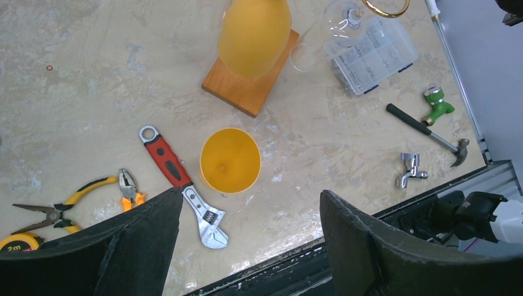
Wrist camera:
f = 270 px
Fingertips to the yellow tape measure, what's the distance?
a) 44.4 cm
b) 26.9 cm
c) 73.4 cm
a)

